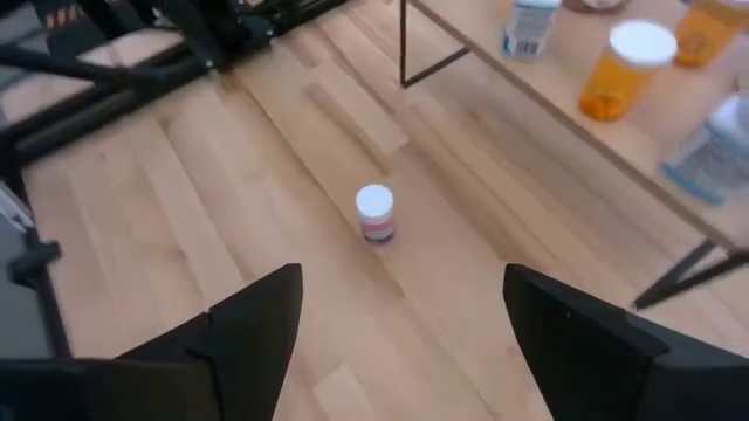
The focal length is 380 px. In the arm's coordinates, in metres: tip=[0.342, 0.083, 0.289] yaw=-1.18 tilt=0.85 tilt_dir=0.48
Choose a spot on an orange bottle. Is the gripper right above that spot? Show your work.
Orange bottle: at (716, 19)
Spot straight below the gripper: (415, 374)
Error right in the image ≈ 0.254 m
Error up in the image ≈ 0.242 m
Image right, in the arm's axes = (cos(yaw), sin(yaw)) = (cos(-1.18), sin(-1.18)) = (0.381, -0.925)
Image up, in the arm's axes = (-sin(yaw), cos(yaw)) = (0.925, 0.381)
Move = error right × image right + error up × image up = 0.254 × (0.381, -0.925) + 0.242 × (0.925, 0.381) = (0.321, -0.143) m
Target = tip + move = (0.342, 0.083) + (0.321, -0.143) = (0.663, -0.060) m
Length of the move = √(0.321² + (-0.143)²) = 0.351 m
Lined up (within 0.02 m)? 0.351 ≥ 0.02, so no
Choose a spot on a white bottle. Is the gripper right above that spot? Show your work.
White bottle: at (531, 21)
Spot straight below the gripper: (415, 374)
Error right in the image ≈ 0.116 m
Error up in the image ≈ 0.264 m
Image right, in the arm's axes = (cos(yaw), sin(yaw)) = (cos(-1.18), sin(-1.18)) = (0.381, -0.925)
Image up, in the arm's axes = (-sin(yaw), cos(yaw)) = (0.925, 0.381)
Move = error right × image right + error up × image up = 0.116 × (0.381, -0.925) + 0.264 × (0.925, 0.381) = (0.288, -0.007) m
Target = tip + move = (0.342, 0.083) + (0.288, -0.007) = (0.630, 0.076) m
Length of the move = √(0.288² + (-0.007)²) = 0.288 m
Lined up (within 0.02 m)? 0.288 ≥ 0.02, so no
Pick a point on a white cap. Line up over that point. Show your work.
White cap: at (644, 45)
Spot straight below the gripper: (415, 374)
Error right in the image ≈ 0.176 m
Error up in the image ≈ 0.198 m
Image right, in the arm's axes = (cos(yaw), sin(yaw)) = (cos(-1.18), sin(-1.18)) = (0.381, -0.925)
Image up, in the arm's axes = (-sin(yaw), cos(yaw)) = (0.925, 0.381)
Move = error right × image right + error up × image up = 0.176 × (0.381, -0.925) + 0.198 × (0.925, 0.381) = (0.250, -0.087) m
Target = tip + move = (0.342, 0.083) + (0.250, -0.087) = (0.592, -0.004) m
Length of the move = √(0.250² + (-0.087)²) = 0.265 m
Lined up to begin with (within 0.02 m)? 0.265 ≥ 0.02, so no
